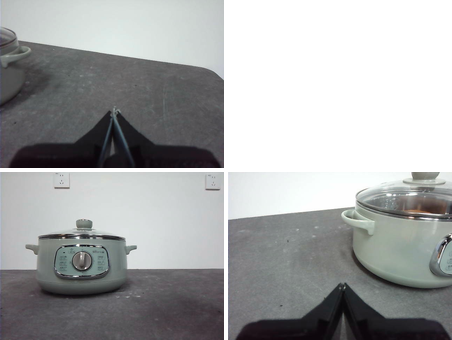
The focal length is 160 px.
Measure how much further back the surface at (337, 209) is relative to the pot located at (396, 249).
Roughly 0.492 m.
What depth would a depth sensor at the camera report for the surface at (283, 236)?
Roughly 0.505 m.
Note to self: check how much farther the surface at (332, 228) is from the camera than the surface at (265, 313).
Roughly 0.286 m.
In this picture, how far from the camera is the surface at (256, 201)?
Roughly 0.659 m.
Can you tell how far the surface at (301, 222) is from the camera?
Roughly 0.599 m.
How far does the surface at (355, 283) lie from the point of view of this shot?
Roughly 0.308 m.
